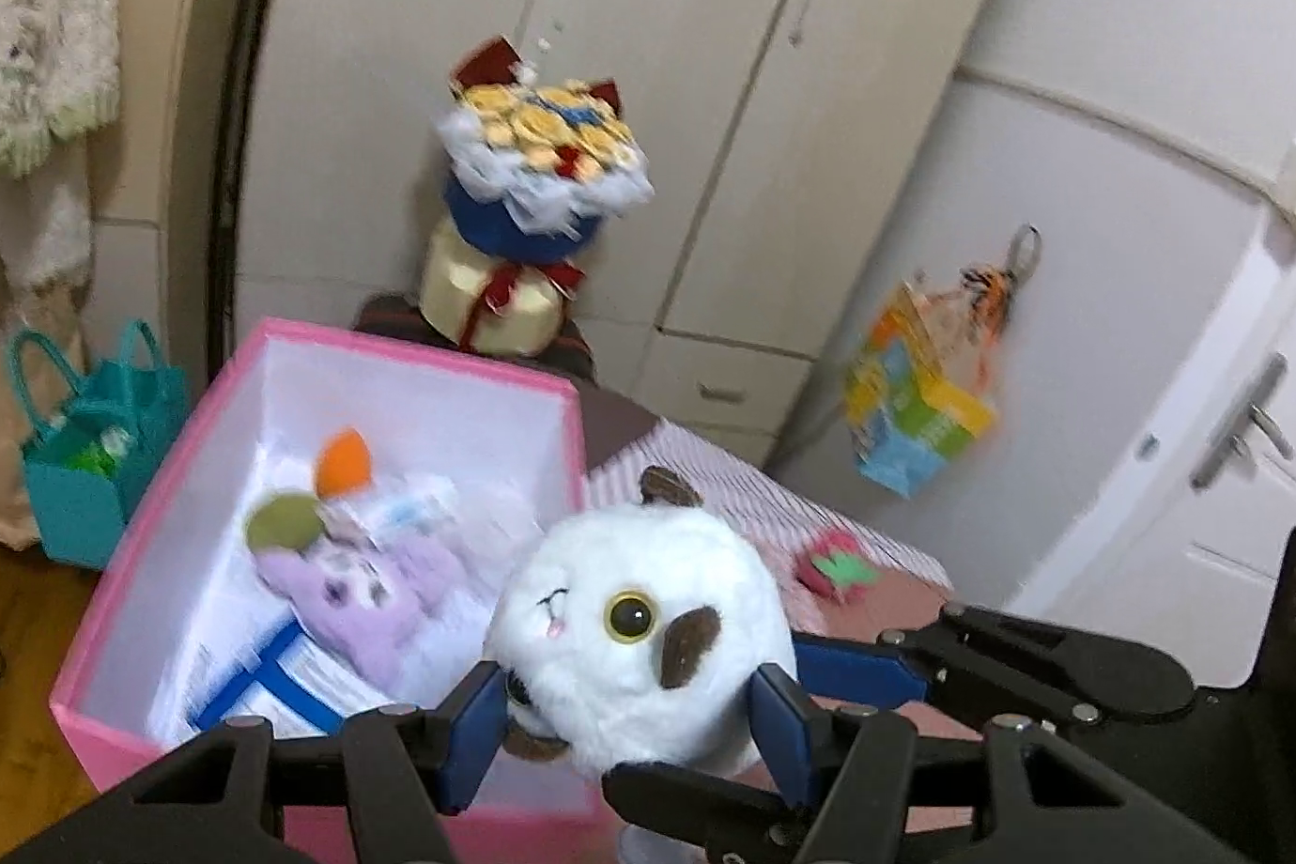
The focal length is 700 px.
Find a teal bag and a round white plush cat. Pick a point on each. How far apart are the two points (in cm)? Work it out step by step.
Teal bag: pixel (85, 491), depth ≈ 71.6 cm
Round white plush cat: pixel (633, 631), depth ≈ 14.3 cm
Offset in the image plane ≈ 70.2 cm
Depth offset = 71.6 - 14.3 = 57.3 cm
Distance = sqrt(offset in the image plane^2 + depth offset^2) = sqrt(70.2^2 + 57.3^2) = 90.6 cm
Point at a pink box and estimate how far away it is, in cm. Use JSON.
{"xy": [455, 415], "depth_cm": 43.2}
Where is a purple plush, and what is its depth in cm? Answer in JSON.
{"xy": [357, 597], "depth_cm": 34.2}
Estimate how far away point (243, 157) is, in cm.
78.3
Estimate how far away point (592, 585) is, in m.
0.148
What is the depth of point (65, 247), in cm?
78.8
